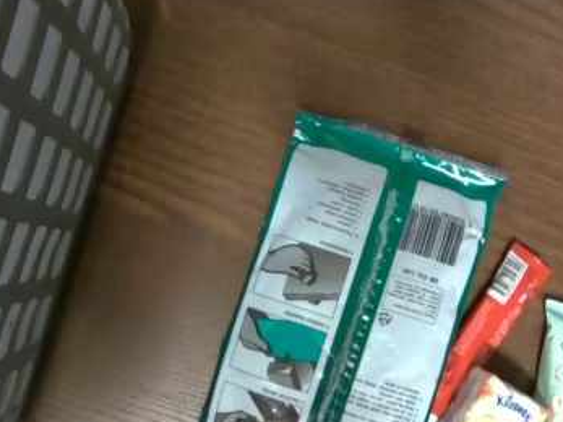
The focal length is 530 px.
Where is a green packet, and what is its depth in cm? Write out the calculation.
Position in the image: (377, 224)
Opposite edges: (227, 333), (430, 399)
Span in the image = √((430 - 227)² + (399 - 333)²) = 213 px
Actual span ≈ 13.1 cm
Distance = focal length · actual span / span in the image = 530 · 13.1 / 213 = 32.6 cm
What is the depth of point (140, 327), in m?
0.33
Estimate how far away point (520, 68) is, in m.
0.35
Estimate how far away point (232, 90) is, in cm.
33.8
